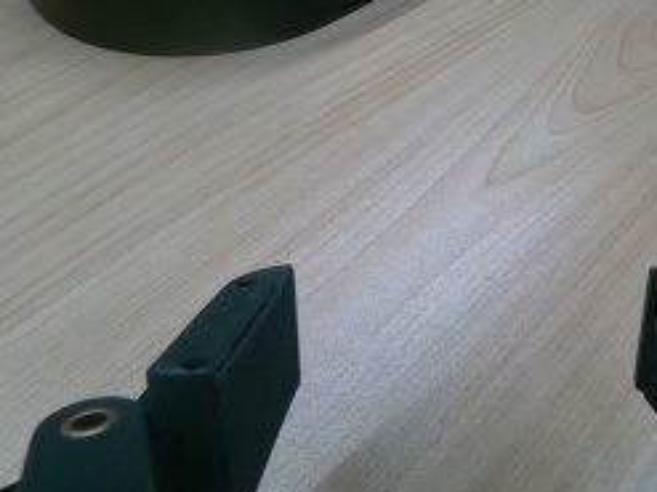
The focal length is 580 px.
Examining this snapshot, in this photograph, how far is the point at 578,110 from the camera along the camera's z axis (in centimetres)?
18.0

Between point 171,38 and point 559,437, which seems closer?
point 559,437

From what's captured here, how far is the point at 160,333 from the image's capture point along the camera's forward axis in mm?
144

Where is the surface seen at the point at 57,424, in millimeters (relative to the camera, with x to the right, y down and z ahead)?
(-30, 20, 68)

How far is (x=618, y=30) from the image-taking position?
205mm

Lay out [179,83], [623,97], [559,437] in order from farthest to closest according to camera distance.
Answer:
1. [179,83]
2. [623,97]
3. [559,437]

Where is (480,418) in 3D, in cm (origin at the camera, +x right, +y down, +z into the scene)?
(3.3, 3.8, 12.1)

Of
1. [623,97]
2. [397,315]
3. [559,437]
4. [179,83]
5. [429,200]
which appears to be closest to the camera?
[559,437]

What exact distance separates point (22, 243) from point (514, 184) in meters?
0.14

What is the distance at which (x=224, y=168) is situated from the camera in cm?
17.7

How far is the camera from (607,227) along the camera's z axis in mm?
150

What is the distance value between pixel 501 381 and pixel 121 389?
8.5cm

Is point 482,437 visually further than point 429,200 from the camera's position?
No

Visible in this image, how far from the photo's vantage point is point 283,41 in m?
0.21

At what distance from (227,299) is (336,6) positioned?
0.530 ft

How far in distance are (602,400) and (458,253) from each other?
51 mm

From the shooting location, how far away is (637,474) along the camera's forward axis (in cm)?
10.9

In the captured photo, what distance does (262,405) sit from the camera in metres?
0.08

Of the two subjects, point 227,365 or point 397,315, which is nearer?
point 227,365

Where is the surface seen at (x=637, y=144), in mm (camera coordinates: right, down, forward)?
(95, -32, 168)

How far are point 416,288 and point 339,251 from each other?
2.3 centimetres

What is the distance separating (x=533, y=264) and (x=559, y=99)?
70 millimetres

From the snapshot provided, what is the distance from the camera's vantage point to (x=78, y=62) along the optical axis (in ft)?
0.71
